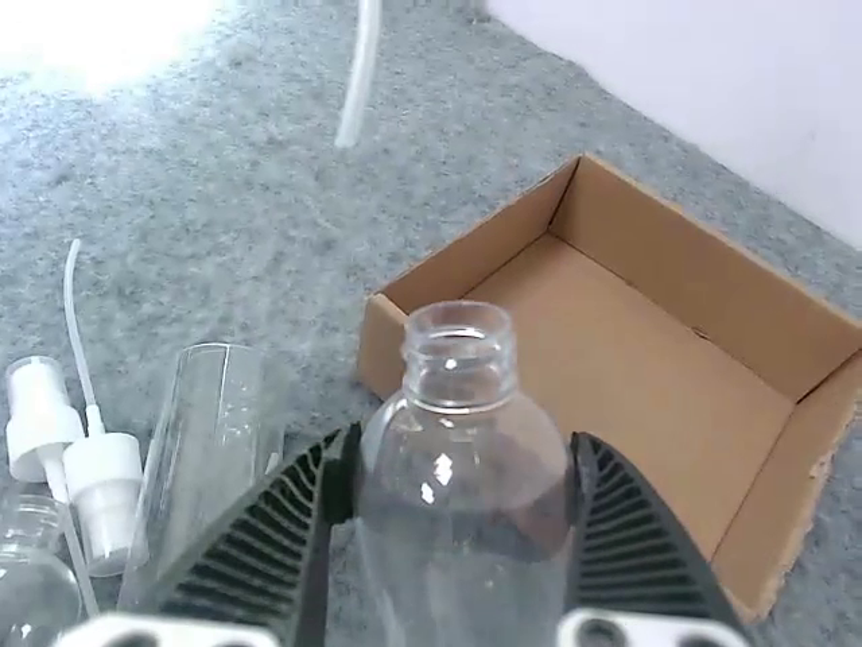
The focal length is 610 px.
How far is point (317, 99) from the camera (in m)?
0.377
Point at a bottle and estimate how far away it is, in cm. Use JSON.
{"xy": [465, 533], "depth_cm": 11.1}
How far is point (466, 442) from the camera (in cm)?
11.3
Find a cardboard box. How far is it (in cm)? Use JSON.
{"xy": [666, 344], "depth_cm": 30.0}
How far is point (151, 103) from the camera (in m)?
0.346
